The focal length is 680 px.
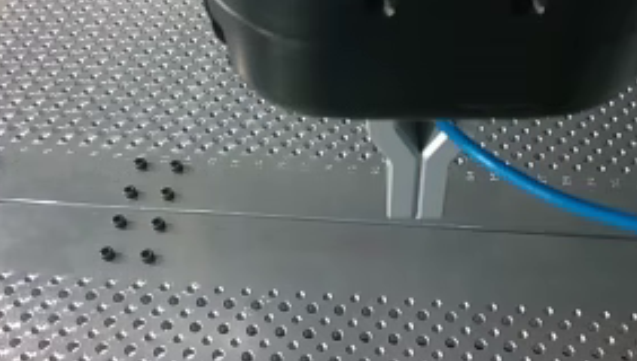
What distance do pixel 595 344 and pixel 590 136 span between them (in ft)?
0.660

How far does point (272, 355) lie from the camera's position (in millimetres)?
473

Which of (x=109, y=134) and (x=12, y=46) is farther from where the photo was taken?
(x=12, y=46)

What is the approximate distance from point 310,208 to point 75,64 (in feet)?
0.948

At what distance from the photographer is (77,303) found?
506 mm

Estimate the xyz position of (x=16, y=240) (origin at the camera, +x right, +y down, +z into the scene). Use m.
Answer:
(-0.230, 0.046, 0.543)

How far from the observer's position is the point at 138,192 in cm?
56.9

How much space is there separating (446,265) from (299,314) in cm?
11.6

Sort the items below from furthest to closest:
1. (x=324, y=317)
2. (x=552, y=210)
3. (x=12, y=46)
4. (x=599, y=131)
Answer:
(x=12, y=46), (x=599, y=131), (x=552, y=210), (x=324, y=317)

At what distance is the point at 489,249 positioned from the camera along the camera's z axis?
1.708 feet

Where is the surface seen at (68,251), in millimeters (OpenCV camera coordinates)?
(-188, 54, 535)

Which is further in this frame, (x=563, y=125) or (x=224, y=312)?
(x=563, y=125)

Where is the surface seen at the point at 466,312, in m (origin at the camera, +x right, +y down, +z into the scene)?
(0.106, 0.095, 0.488)

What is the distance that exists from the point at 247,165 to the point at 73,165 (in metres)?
0.145

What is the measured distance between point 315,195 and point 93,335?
0.194m

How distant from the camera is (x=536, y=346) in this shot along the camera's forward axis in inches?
18.45

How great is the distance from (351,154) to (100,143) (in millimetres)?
216

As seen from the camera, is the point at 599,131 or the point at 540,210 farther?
the point at 599,131

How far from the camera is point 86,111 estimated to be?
0.631 m

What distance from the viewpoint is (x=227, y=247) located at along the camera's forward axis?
531mm

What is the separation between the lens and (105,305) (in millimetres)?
504

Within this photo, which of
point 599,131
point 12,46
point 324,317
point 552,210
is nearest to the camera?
point 324,317

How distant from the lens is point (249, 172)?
1.898 feet
